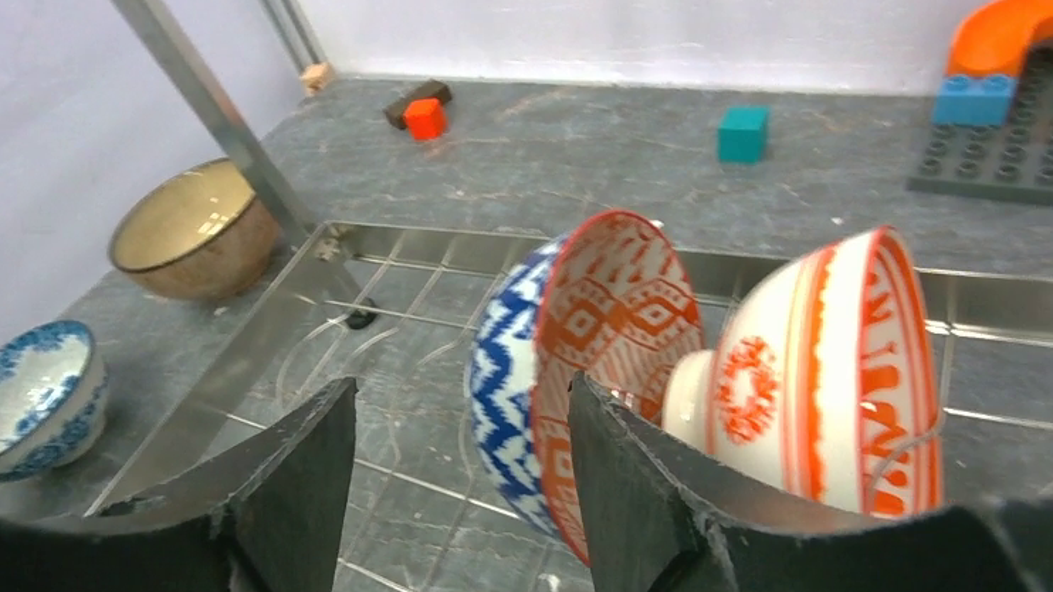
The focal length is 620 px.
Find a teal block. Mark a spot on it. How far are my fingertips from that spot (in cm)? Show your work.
Where the fingertips would meet: pixel (461, 389), depth ~ 15.0 cm
Teal block: pixel (744, 119), depth ~ 38.2 cm
Forward = object depth - fingertip depth = 38.2 - 15.0 = 23.2 cm
Right of the fingertips ~ 17.4 cm
Down from the fingertips ~ -14.2 cm
Straight-line distance = sqrt(forward**2 + right**2 + down**2) = sqrt(23.2**2 + 17.4**2 + (-14.2)**2) = 32.3 cm
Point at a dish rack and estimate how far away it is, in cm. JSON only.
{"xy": [419, 409], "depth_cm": 34.4}
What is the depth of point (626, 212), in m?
0.20
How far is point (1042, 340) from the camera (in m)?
0.21
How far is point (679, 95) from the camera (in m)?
0.47
